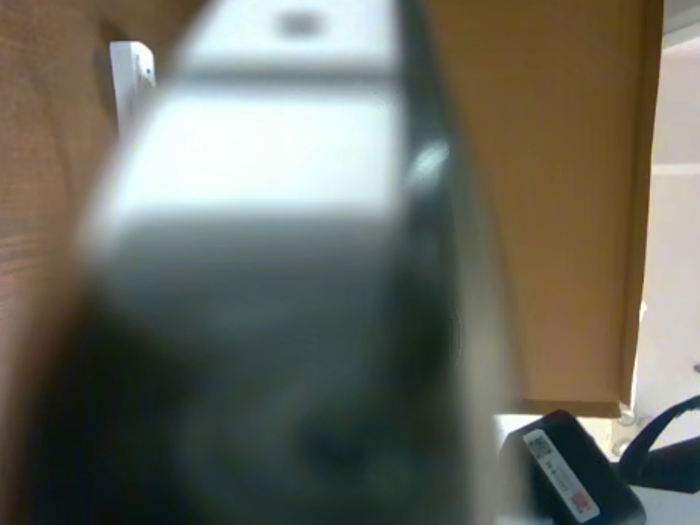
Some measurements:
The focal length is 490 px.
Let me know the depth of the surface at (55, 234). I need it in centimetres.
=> 43.1 cm.
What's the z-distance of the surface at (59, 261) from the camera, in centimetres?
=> 43.4 cm.
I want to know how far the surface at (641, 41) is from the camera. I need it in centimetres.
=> About 86.5 cm from the camera.
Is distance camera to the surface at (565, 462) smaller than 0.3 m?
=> Yes
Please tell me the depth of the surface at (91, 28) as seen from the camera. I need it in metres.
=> It's roughly 0.495 m from the lens.
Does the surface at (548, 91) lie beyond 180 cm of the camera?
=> No
